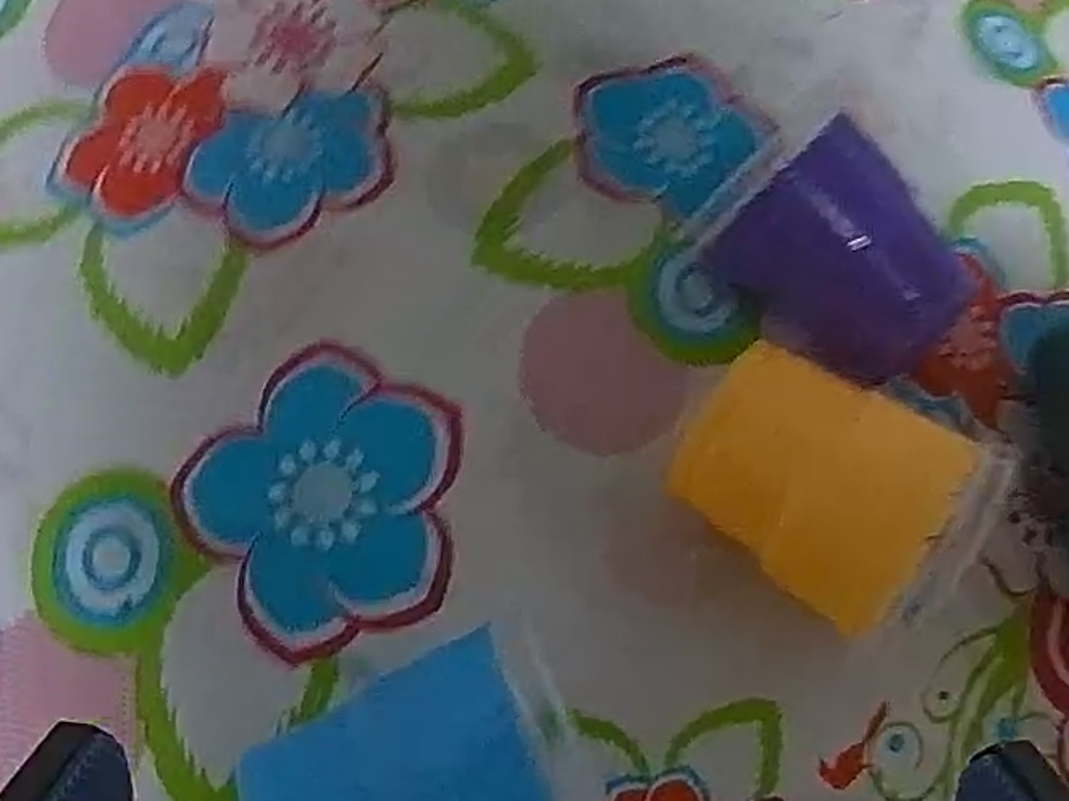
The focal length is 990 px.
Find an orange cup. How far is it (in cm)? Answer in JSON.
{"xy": [827, 486], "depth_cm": 24.8}
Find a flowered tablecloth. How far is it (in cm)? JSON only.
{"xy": [364, 225], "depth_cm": 32.3}
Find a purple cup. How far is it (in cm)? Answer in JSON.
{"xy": [832, 251], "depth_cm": 28.1}
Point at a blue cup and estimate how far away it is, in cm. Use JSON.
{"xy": [404, 784], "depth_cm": 21.0}
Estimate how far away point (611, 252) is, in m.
0.330
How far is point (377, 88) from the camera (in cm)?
34.3
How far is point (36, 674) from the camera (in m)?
0.260
